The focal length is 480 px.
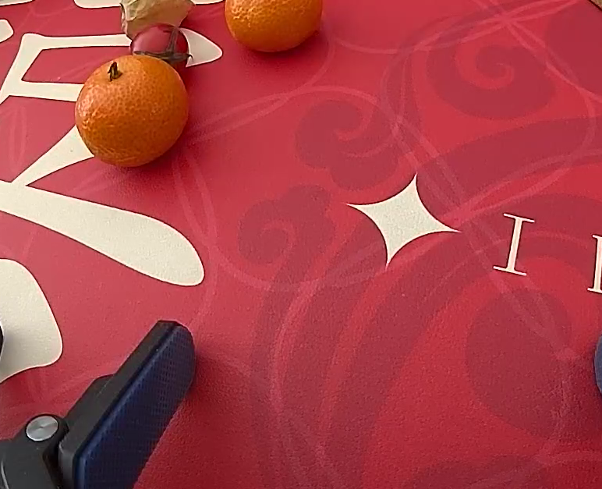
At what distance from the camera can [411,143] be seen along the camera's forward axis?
144mm

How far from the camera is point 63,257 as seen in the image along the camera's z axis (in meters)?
0.14

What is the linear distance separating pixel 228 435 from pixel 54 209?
0.324 ft

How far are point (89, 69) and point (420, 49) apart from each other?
0.465 feet

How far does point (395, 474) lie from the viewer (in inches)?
4.03

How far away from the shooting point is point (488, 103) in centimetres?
14.6

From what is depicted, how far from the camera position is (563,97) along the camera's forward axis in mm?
143

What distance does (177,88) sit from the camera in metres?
0.14

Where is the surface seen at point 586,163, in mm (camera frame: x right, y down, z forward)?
(89, -24, 130)

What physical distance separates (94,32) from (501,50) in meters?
0.18

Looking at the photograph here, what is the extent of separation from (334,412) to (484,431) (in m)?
0.04

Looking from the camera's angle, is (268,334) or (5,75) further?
(5,75)

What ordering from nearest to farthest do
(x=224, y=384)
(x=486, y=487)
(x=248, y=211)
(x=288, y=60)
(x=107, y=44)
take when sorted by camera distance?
1. (x=486, y=487)
2. (x=224, y=384)
3. (x=248, y=211)
4. (x=288, y=60)
5. (x=107, y=44)

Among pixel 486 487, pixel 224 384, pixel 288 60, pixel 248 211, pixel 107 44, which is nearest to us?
pixel 486 487

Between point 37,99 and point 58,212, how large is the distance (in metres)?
0.07

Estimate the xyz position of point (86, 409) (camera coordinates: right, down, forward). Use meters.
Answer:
(-0.042, 0.032, 0.082)

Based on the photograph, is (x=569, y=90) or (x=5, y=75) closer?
(x=569, y=90)

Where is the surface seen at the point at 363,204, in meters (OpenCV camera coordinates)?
(0.018, -0.011, 0.136)

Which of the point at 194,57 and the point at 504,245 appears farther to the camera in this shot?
the point at 194,57

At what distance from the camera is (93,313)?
0.13 metres

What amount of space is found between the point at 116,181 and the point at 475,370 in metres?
0.13

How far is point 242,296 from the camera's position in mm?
129

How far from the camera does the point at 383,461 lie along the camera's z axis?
0.342 feet
